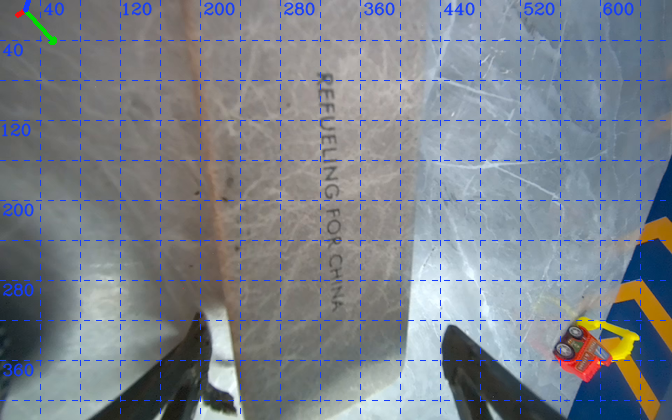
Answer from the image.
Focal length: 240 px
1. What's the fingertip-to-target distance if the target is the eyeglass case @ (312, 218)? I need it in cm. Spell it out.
five centimetres
